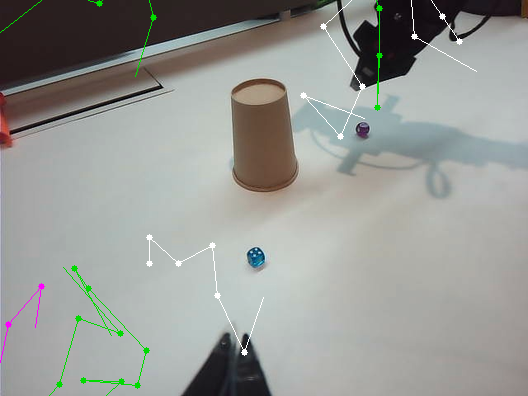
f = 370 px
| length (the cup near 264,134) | 0.113m. |
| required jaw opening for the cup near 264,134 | 0.059m. |
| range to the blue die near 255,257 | 0.311m. |
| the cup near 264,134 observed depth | 0.349m. |
